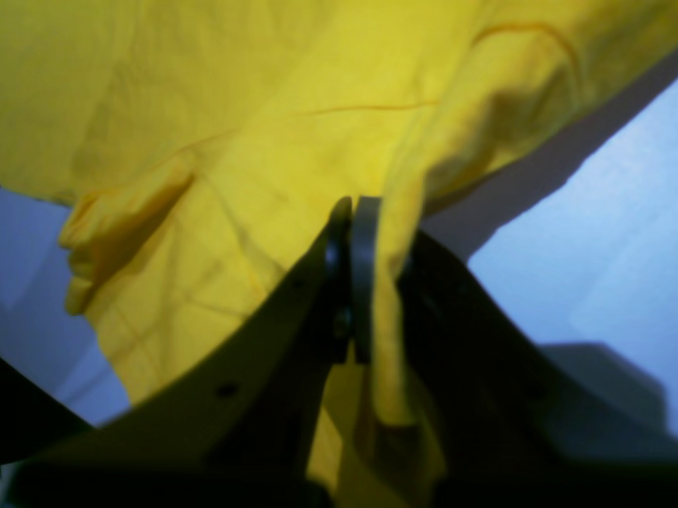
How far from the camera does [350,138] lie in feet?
0.463

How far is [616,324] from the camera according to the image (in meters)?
0.106

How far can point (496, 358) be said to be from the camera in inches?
2.45

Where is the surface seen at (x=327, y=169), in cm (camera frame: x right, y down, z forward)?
(-0.4, -3.1, 14.6)

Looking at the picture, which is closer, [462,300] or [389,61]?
[462,300]

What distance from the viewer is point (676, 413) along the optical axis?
97 millimetres

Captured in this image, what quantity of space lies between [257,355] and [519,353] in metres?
0.044

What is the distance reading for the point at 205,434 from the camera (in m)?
0.051

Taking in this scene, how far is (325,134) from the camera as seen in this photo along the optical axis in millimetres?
146

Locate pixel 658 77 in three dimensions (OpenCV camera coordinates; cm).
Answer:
(8.9, -5.0, 9.9)

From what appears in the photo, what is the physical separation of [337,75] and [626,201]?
0.107 meters

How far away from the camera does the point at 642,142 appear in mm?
103

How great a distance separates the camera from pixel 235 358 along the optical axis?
67 mm

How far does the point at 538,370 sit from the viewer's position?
0.060 metres

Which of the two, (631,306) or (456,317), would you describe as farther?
(631,306)

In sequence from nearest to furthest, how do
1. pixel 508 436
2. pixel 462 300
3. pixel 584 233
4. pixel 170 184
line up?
pixel 508 436, pixel 462 300, pixel 584 233, pixel 170 184

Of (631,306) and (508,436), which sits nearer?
(508,436)

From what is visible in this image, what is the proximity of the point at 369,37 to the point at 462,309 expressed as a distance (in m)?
0.111

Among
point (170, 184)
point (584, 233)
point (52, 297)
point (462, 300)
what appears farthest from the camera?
point (52, 297)

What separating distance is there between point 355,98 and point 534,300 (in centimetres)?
9.4

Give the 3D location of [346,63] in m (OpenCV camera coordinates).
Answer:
(0.003, -0.070, 0.143)

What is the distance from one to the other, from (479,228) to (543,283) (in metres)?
0.027
